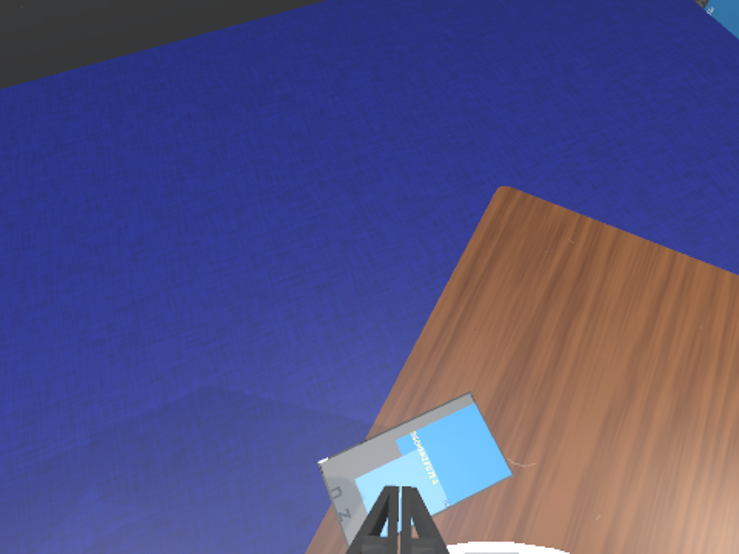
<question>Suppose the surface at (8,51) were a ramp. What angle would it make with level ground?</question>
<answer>about 90°</answer>
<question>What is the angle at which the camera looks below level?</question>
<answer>about 63°</answer>
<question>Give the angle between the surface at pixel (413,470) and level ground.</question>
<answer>about 0°</answer>
